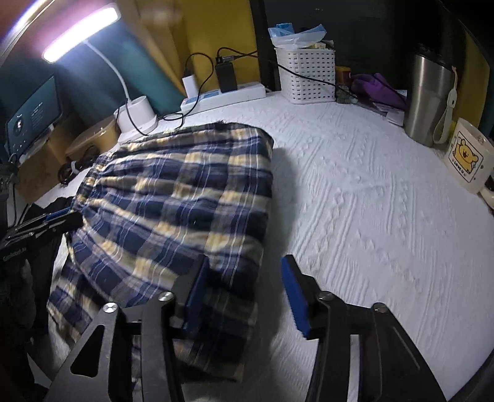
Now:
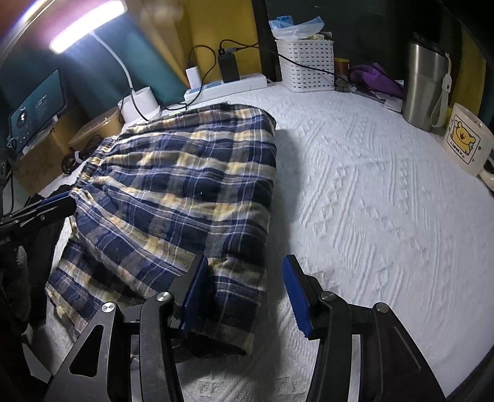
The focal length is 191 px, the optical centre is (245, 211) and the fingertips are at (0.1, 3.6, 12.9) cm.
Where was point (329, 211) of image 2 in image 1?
[324, 243]
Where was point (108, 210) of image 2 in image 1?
[101, 234]
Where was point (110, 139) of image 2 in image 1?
[104, 157]
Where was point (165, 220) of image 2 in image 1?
[157, 245]
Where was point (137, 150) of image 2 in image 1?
[131, 174]
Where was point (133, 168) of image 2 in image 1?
[128, 192]
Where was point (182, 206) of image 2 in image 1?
[176, 235]
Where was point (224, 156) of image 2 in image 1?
[220, 183]
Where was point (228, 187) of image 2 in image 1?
[221, 217]
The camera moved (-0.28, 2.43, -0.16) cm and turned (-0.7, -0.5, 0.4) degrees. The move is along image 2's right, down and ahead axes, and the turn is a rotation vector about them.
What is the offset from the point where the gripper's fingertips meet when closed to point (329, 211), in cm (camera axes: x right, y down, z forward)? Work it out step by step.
Same point in image 1: (324, 243)
Lens distortion: too large to triangulate
Depth ≈ 14.7 cm
Right of the camera ≈ 6.9 cm
Down from the camera ≈ 0.0 cm
From the fingertips = (right, down, depth) - fingertips = (6.9, 0.0, 14.7) - (0.1, 3.6, 12.9) = (6.8, -3.6, 1.8) cm
Between the fingers? no
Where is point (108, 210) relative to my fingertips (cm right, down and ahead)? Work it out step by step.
Same point in image 1: (101, 234)
Lens distortion: too large to triangulate
Depth ≈ 14.2 cm
Right of the camera ≈ -12.6 cm
Down from the camera ≈ -0.1 cm
From the fingertips = (right, down, depth) - fingertips = (-12.6, -0.1, 14.2) - (0.1, 3.6, 12.9) = (-12.7, -3.7, 1.3) cm
Between the fingers? no
